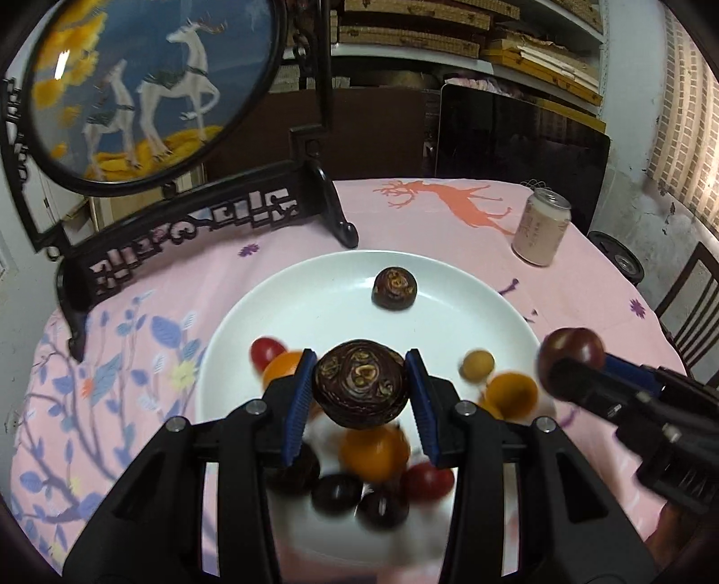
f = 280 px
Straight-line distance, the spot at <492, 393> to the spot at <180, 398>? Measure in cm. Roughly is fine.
24 cm.
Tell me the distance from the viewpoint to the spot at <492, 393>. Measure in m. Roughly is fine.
0.16 m.
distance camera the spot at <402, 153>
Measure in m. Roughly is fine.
0.95 m.
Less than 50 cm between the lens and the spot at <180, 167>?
Yes.
